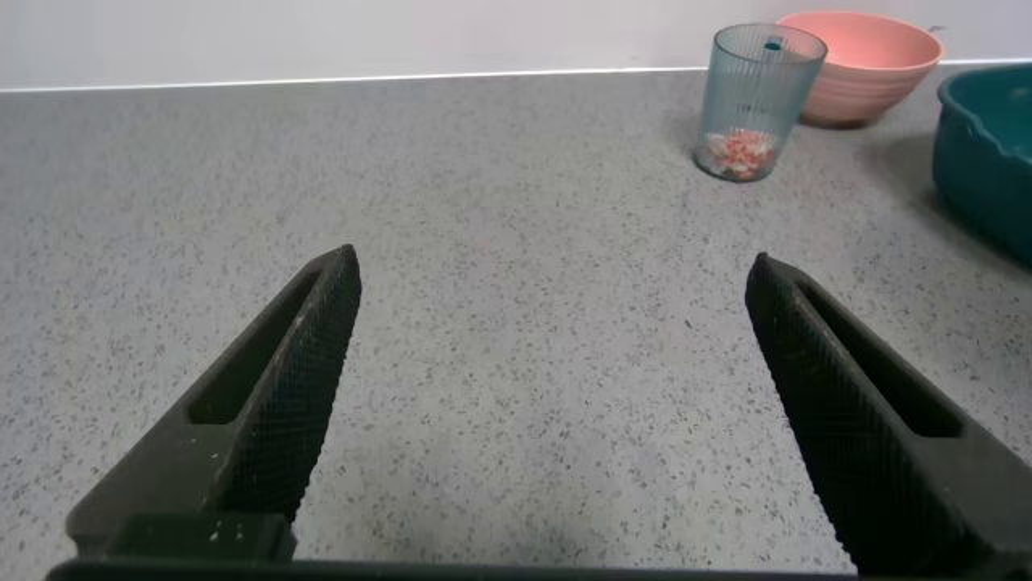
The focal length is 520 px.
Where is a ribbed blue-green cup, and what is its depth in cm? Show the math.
Position in the image: (758, 86)
Edge pixels: (705, 92), (798, 111)
Size in pixels = √((798 − 705)² + (111 − 92)²) = 95 px
Actual size ≈ 7.3 cm
Distance = focal length × actual size ÷ size in pixels = 520 × 7.3 ÷ 95 = 40.0 cm
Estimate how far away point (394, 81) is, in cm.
63.0
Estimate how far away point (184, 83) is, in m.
0.638
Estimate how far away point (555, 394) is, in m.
0.313
